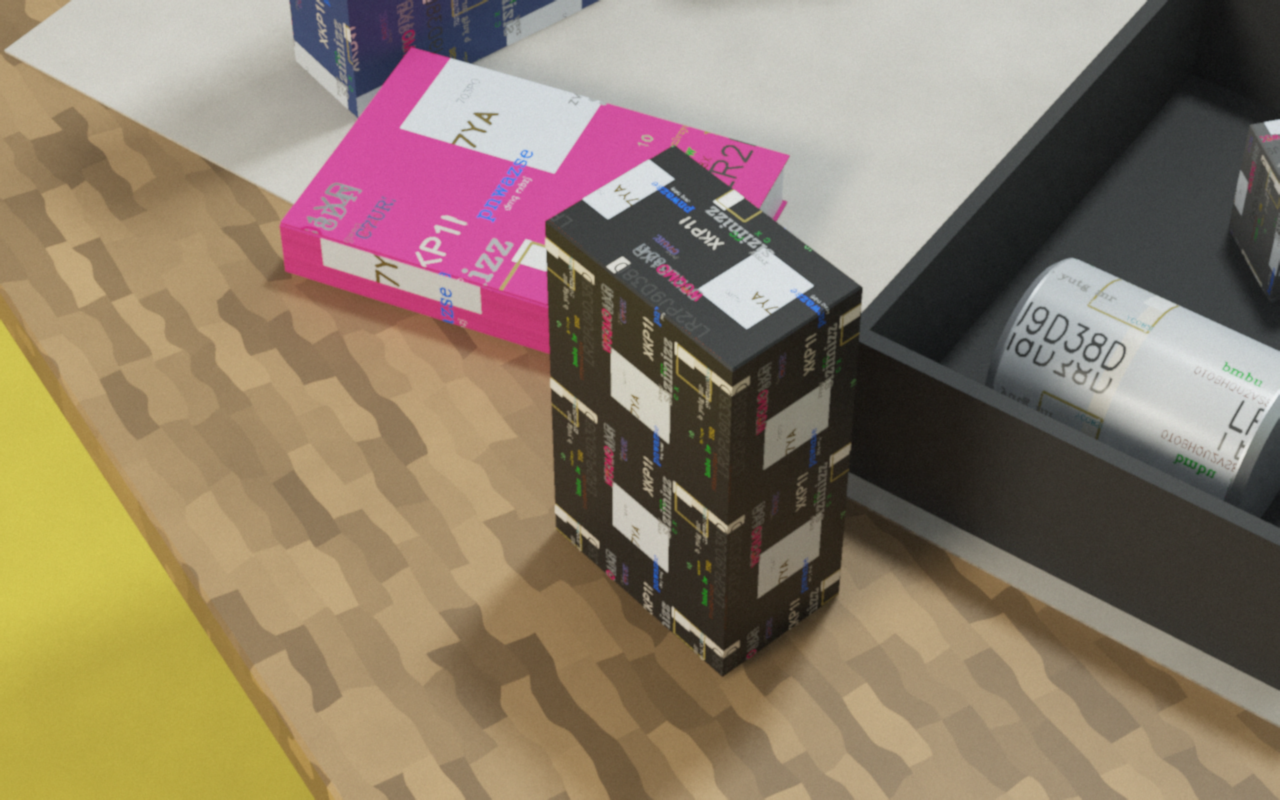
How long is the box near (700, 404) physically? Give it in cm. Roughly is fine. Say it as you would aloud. Nineteen centimetres
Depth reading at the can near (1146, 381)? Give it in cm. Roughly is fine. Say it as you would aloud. One hundred seven centimetres
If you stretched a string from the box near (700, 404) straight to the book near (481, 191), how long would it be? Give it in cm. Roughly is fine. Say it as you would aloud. Twenty-seven centimetres
